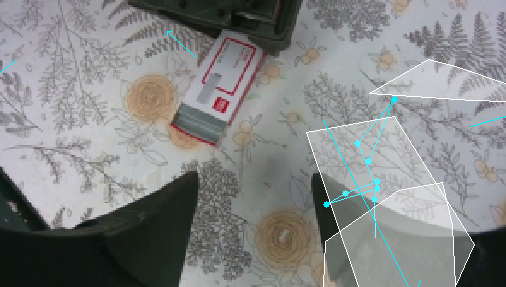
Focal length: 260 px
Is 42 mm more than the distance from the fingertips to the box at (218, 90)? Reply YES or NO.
NO
